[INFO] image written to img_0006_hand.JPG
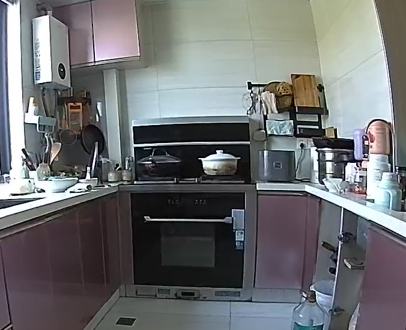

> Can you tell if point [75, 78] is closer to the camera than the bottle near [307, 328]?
no
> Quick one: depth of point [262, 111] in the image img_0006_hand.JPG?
Approximately 2.84 m.
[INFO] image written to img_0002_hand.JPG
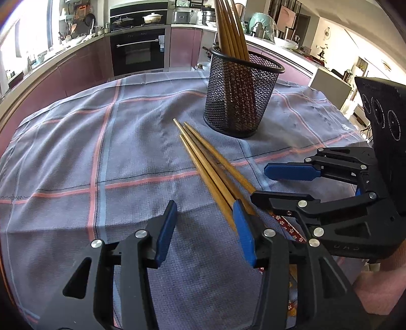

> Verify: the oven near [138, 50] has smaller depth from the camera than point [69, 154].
no
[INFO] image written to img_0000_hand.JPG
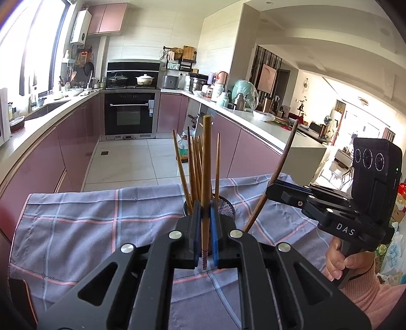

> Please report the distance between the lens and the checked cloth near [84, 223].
0.24 m or so.
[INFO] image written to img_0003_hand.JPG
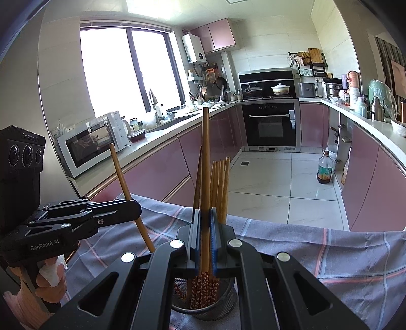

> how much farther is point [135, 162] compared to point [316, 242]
Roughly 0.56 m.
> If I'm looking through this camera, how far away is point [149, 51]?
It's 1.45 m away.
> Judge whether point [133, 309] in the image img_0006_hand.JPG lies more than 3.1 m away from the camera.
no
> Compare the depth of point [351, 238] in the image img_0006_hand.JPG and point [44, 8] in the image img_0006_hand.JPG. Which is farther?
Point [44, 8] in the image img_0006_hand.JPG is further away.
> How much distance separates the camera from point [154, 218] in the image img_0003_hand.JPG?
About 0.37 m from the camera.
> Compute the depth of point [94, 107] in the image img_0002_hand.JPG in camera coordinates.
Somewhere near 0.19 m.
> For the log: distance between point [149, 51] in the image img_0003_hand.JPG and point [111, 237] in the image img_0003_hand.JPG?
Best guess: 2.13 m.
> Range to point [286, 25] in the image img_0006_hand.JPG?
About 2.87 m.
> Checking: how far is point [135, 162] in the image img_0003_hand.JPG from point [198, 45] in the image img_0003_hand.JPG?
I get 2.27 m.
